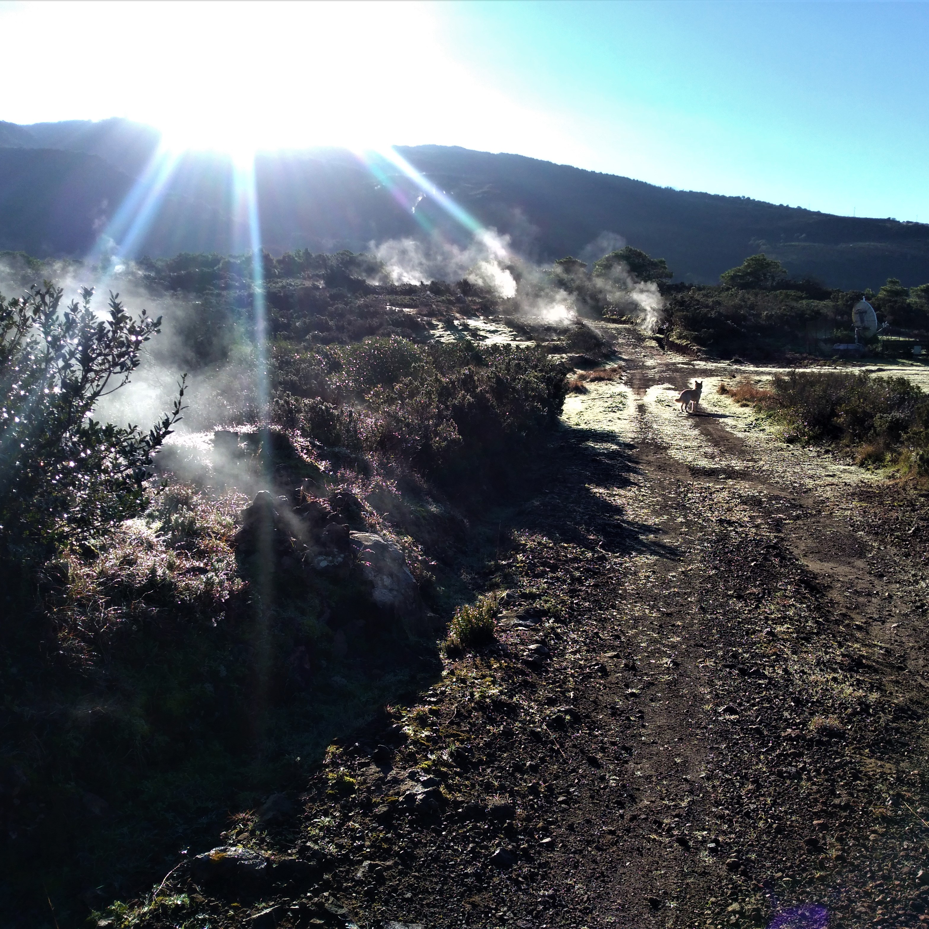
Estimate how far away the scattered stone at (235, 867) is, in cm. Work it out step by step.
Opposite edges: (192, 863), (268, 868)
Real size ≈ 32.4 cm
Apparent size = √((268 - 192)² + (868 - 863)²) = 76 px
Focal length ≈ 710 px
Depth = focal length · real size / apparent size = 710 · 32.4 / 76 = 302.7 cm
